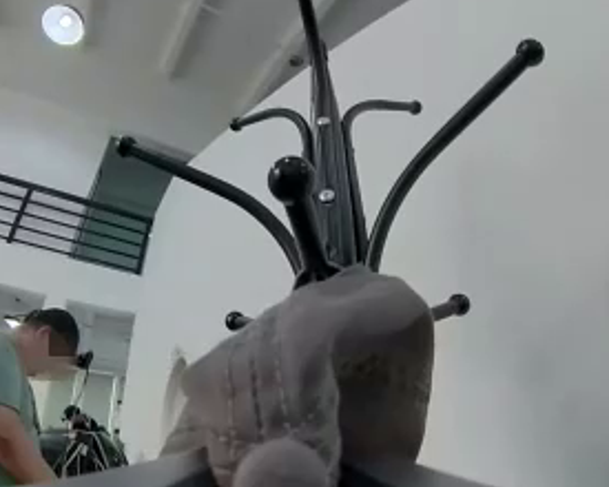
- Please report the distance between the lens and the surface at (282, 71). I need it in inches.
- 210.3 in
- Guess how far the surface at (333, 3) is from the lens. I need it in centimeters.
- 439.4 cm
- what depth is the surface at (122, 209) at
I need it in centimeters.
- 423.6 cm
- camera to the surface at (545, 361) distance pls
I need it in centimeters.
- 31.2 cm
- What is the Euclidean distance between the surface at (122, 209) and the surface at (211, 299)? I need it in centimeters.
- 368.2 cm
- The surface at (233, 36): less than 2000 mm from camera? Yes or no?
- no
